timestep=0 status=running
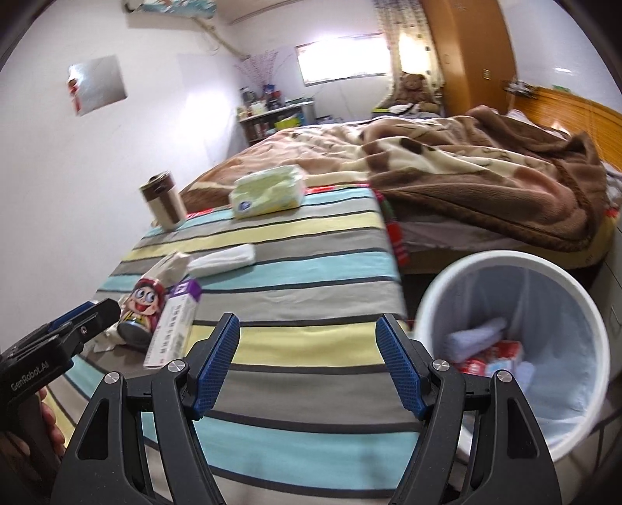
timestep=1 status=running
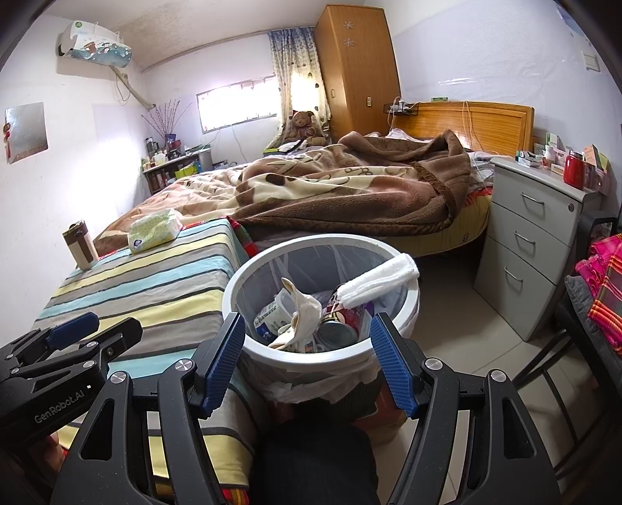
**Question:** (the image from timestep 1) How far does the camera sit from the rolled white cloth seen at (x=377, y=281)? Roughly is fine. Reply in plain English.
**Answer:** The depth is 0.26 m.

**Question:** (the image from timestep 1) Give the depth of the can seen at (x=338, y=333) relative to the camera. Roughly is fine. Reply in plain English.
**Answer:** Around 0.27 m.

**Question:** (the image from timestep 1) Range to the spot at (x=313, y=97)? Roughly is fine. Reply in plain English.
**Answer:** The camera is 2.26 m from the spot at (x=313, y=97).

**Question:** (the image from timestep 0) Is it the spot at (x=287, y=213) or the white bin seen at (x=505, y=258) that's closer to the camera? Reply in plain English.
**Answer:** The white bin seen at (x=505, y=258) is in front.

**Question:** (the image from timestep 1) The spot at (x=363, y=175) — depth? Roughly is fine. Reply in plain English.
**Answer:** About 0.83 m from the camera.

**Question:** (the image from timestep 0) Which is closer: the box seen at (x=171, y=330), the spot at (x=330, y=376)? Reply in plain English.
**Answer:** It's the spot at (x=330, y=376).

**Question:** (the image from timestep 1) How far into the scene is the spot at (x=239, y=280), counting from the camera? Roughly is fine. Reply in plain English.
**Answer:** 0.32 m.

